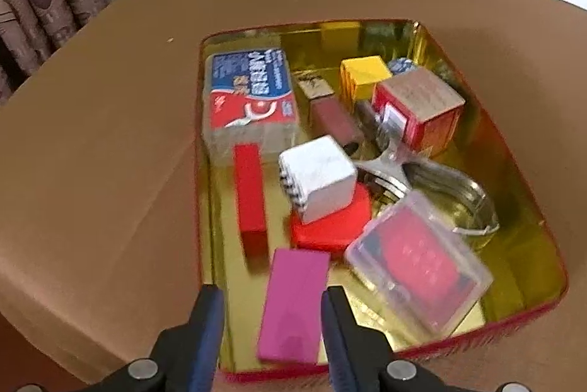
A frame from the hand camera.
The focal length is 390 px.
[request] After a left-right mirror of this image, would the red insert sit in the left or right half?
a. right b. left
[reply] b. left
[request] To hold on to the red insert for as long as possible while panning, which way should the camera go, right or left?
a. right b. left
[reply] a. right
